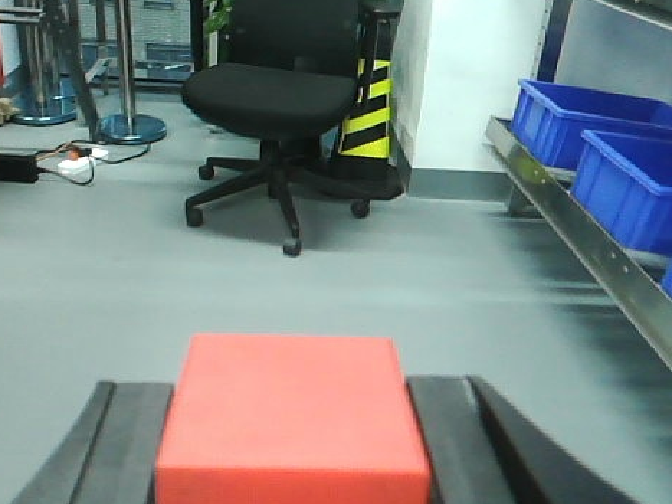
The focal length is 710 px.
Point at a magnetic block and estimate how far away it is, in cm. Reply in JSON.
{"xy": [295, 473], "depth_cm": 8.4}
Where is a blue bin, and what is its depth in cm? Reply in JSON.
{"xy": [554, 113], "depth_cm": 194.7}
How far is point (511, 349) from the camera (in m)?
1.77
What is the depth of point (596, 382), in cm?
166.9
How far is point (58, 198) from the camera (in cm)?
250.5
